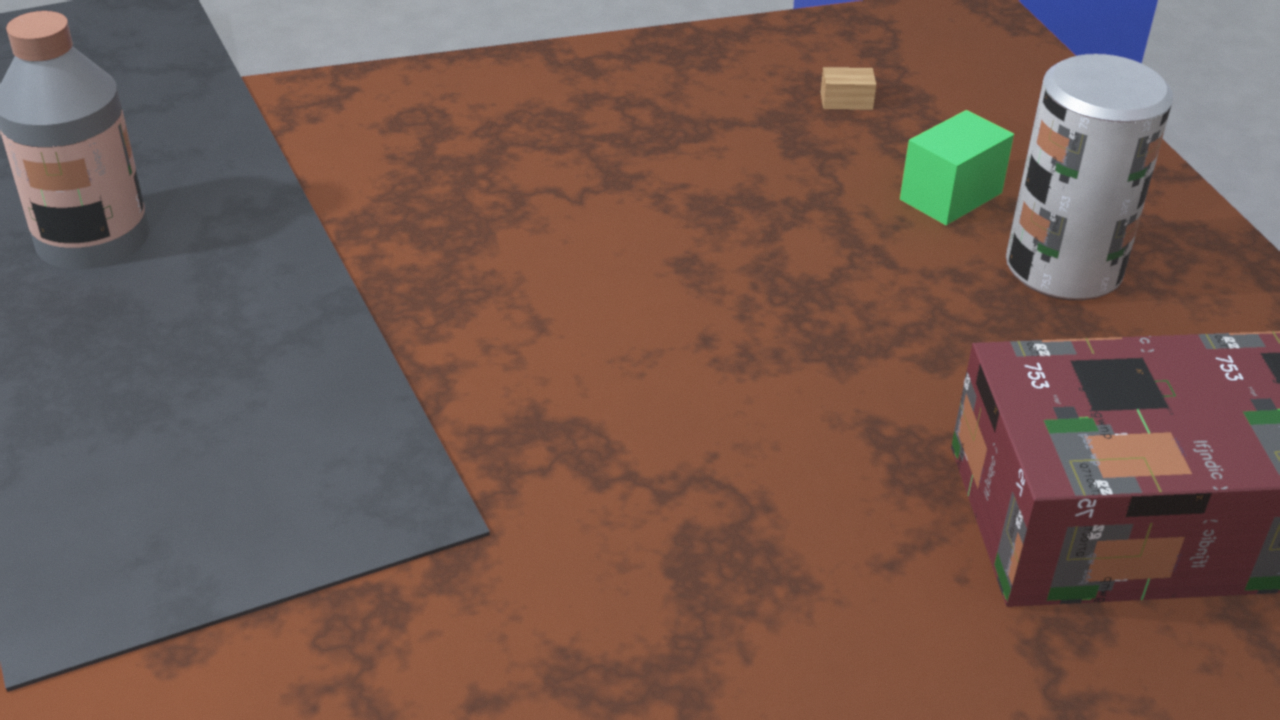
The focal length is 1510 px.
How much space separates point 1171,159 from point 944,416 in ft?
1.007

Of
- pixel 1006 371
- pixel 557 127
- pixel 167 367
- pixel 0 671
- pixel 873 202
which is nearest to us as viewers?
pixel 0 671

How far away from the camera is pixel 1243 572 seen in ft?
2.189

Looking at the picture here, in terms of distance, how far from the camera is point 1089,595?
2.194 ft

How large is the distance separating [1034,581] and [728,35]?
539 millimetres

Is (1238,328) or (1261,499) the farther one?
(1238,328)

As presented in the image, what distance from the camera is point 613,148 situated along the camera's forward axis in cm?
95.6

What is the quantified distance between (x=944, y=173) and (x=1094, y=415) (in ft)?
0.830

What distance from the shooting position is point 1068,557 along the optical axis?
65.1 cm

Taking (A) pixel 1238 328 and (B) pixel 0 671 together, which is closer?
(B) pixel 0 671

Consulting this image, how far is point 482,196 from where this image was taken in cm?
91.2

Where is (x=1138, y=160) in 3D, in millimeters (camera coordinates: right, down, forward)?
(258, -103, 783)

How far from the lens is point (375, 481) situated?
720 millimetres

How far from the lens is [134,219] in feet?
2.785

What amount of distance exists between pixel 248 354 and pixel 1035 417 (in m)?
0.400

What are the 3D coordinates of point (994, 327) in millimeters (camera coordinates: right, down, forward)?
(193, -18, 823)

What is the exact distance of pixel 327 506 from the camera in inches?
27.81
